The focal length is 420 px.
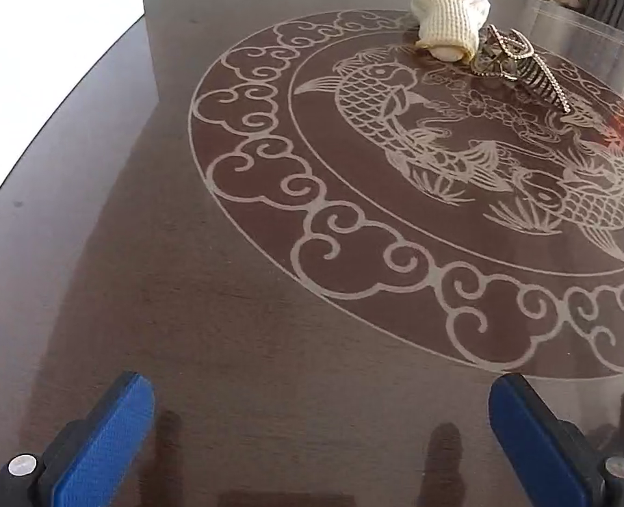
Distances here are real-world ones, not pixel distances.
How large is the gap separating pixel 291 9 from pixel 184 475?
34.5 cm

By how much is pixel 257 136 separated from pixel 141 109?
0.076 m

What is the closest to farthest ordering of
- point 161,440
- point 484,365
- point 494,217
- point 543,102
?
point 161,440
point 484,365
point 494,217
point 543,102

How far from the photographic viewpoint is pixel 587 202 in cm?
19.7

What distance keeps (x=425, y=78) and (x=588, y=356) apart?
0.199m

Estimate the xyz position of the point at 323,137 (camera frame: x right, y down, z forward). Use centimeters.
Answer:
(0.6, -5.9, 20.9)

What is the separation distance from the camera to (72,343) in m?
0.136

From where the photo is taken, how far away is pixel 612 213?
0.636ft

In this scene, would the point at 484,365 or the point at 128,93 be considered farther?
the point at 128,93

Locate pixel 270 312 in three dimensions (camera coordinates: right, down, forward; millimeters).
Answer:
(-15, 21, 149)

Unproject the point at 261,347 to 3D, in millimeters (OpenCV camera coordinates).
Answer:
(-17, 32, 141)

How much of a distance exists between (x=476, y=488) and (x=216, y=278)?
4.67 inches

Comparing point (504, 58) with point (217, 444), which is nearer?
point (217, 444)

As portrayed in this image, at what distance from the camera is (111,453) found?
0.084 metres

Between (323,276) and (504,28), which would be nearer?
(323,276)

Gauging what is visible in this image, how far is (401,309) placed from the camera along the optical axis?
0.152 metres

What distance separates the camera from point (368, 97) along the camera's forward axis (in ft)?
0.773

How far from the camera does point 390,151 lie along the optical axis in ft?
0.675

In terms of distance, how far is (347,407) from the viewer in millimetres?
130

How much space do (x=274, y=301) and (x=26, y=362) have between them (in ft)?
0.326

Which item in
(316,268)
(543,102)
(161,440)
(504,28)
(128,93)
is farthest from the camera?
(504,28)

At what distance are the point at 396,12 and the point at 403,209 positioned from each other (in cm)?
24.9

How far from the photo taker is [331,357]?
14.0 cm
